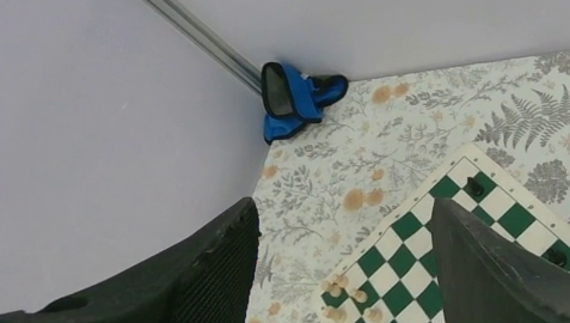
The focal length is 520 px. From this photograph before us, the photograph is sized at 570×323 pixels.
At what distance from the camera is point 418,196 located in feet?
2.43

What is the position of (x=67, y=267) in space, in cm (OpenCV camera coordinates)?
(-31.8, 15.6, 81.0)

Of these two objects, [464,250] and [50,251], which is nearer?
[464,250]

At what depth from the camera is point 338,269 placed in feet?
2.55

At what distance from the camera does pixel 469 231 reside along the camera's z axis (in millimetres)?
108

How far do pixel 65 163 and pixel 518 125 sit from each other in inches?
26.07

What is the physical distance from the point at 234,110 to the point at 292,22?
0.822ft

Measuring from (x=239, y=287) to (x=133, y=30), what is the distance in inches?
32.93

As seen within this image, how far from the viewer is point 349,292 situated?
742mm

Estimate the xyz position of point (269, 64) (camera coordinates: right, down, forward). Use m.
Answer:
(-0.026, -0.180, 0.960)

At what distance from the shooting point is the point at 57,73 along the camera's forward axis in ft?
2.64

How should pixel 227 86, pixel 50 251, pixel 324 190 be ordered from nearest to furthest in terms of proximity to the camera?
pixel 50 251, pixel 324 190, pixel 227 86

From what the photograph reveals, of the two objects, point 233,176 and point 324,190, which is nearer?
point 324,190

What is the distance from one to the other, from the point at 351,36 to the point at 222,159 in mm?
352

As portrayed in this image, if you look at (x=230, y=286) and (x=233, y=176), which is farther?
(x=233, y=176)

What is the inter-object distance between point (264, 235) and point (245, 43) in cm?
35.3

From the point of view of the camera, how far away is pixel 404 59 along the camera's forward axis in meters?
0.85

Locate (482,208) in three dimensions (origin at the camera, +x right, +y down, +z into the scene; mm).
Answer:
(263, 63, 665)

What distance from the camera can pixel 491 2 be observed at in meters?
0.67

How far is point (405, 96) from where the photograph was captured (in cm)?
85.7

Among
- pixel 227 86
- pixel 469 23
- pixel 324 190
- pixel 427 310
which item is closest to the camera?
pixel 427 310

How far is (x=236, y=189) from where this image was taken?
3.412 ft

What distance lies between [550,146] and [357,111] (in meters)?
0.36
